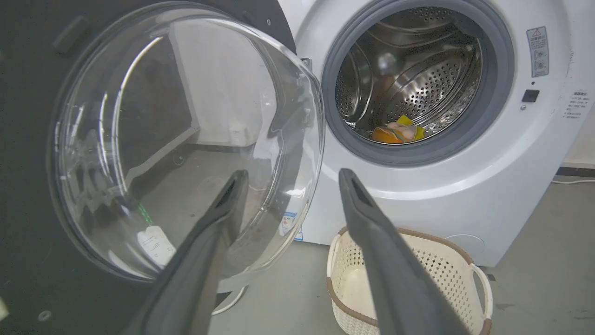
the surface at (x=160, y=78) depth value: 0.18 m
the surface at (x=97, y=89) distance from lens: 0.15 m
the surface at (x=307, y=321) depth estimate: 0.54 m
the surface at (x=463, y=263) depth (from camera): 0.49 m
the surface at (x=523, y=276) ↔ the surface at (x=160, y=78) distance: 0.92 m
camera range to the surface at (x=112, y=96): 0.16 m
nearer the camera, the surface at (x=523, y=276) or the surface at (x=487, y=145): The surface at (x=487, y=145)
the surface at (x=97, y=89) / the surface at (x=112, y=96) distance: 0.01 m
